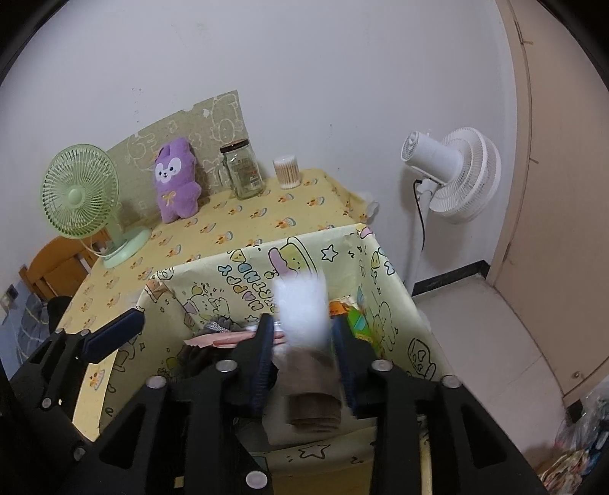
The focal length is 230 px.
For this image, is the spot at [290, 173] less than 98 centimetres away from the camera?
yes
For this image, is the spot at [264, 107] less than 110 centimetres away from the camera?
yes
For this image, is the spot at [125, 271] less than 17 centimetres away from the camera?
no
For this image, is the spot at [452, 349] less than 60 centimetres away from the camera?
no
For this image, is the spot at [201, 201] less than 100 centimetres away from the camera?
yes
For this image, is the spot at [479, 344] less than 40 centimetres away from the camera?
no
